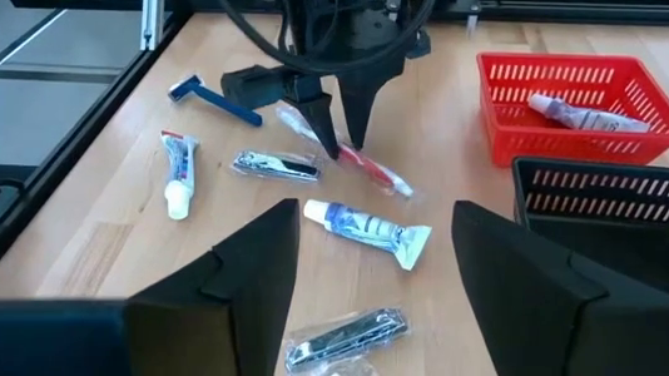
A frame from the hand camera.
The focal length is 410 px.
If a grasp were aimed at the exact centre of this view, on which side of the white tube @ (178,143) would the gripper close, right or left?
Right.
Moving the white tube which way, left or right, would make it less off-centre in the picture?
Right.
